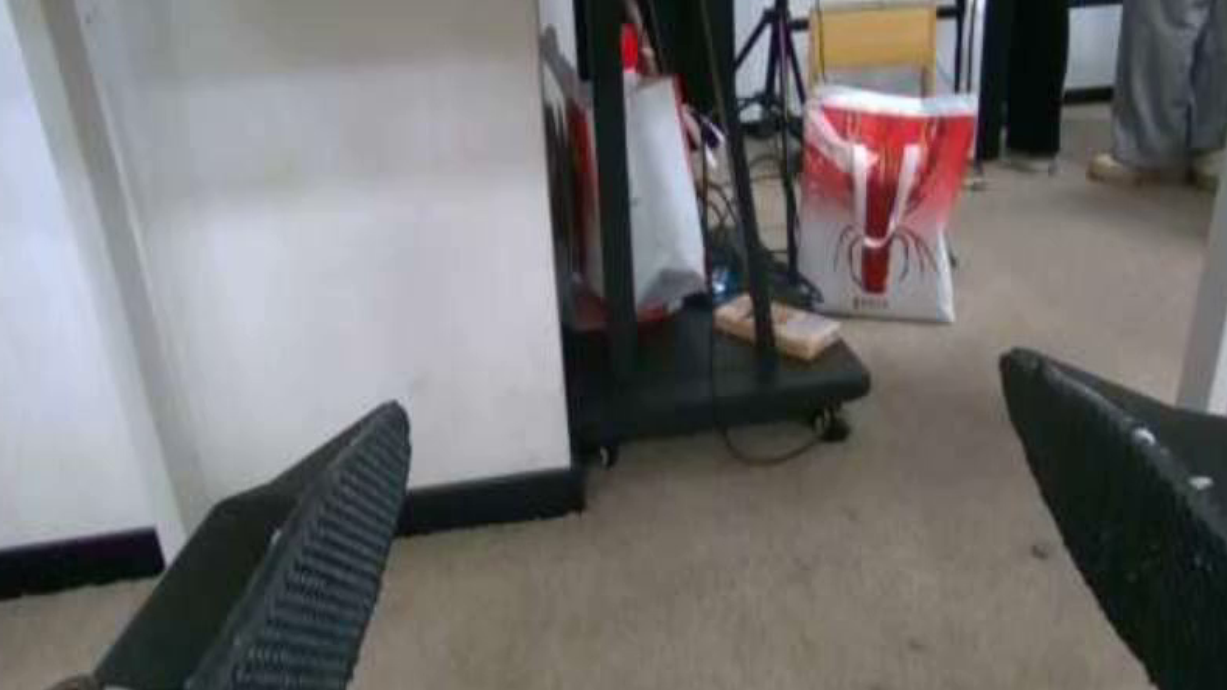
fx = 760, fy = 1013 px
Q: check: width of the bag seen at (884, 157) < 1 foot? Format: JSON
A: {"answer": true}
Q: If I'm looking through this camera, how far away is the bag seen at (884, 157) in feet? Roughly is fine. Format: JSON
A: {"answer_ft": 4}
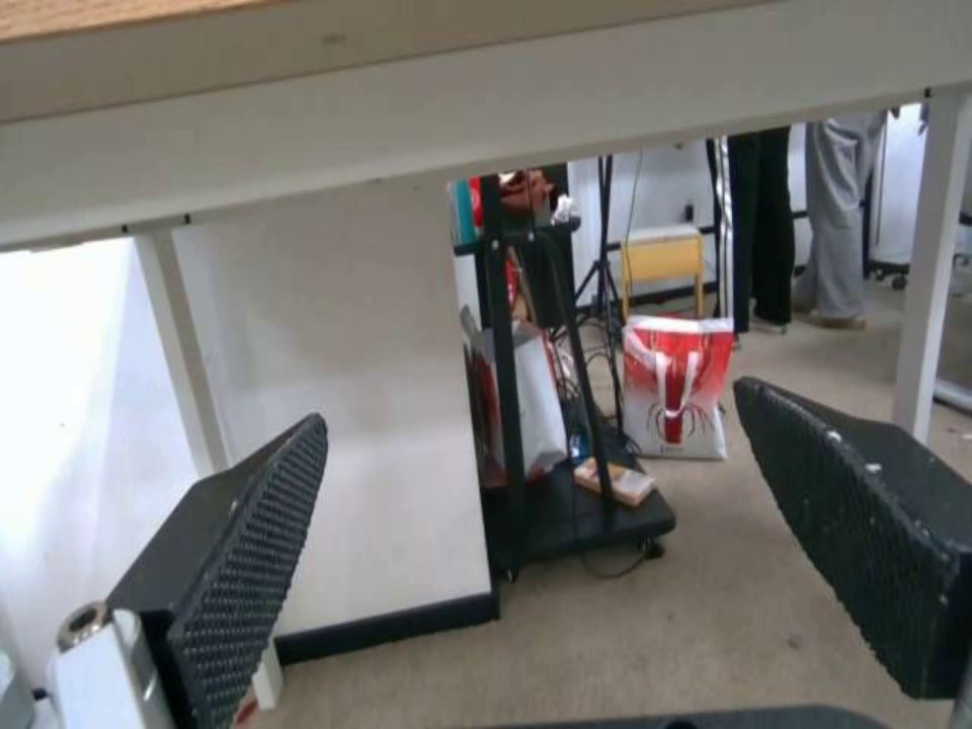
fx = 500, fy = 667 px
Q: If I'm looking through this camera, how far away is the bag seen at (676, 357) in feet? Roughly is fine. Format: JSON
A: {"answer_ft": 5}
